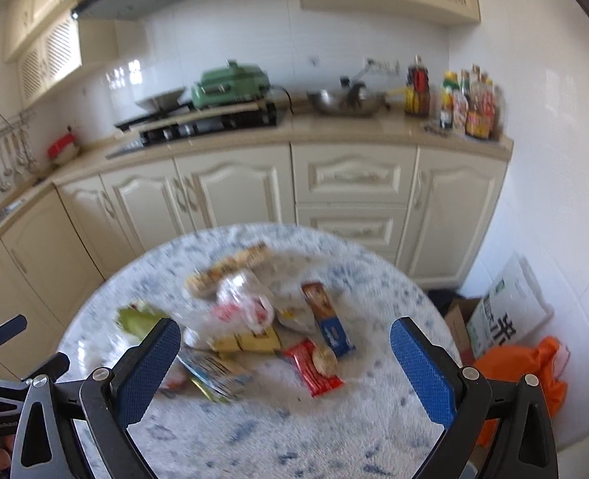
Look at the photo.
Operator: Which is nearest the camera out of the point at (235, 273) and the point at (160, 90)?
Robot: the point at (235, 273)
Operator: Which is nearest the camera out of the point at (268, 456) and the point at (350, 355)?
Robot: the point at (268, 456)
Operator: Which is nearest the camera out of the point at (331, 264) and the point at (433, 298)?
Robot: the point at (331, 264)
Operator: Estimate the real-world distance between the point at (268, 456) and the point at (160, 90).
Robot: approximately 1527 millimeters
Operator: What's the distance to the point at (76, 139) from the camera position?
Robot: approximately 1201 millimeters
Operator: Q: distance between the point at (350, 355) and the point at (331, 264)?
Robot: approximately 146 millimeters
